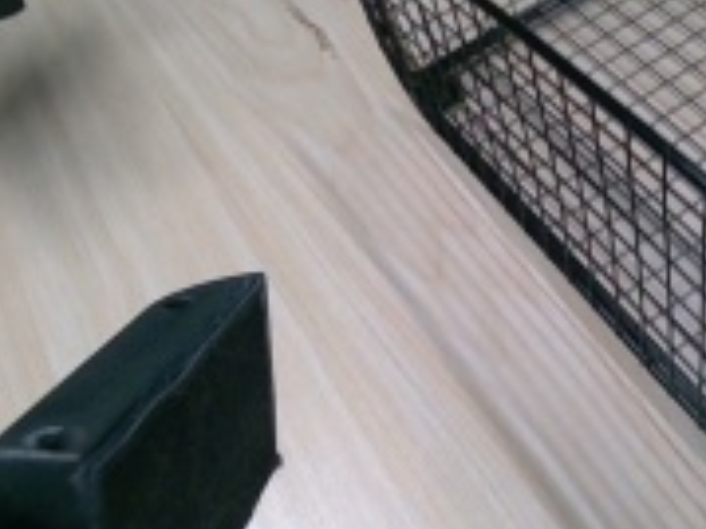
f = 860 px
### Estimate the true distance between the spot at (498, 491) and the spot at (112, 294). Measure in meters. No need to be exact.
~0.17 meters

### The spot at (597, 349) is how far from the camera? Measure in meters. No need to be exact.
~0.26 meters

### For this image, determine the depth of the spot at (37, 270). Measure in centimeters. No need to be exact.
~37 centimeters

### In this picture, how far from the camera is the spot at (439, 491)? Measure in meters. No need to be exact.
~0.25 meters

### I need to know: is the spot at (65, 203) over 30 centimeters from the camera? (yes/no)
yes

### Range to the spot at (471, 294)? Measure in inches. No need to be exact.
~11 inches

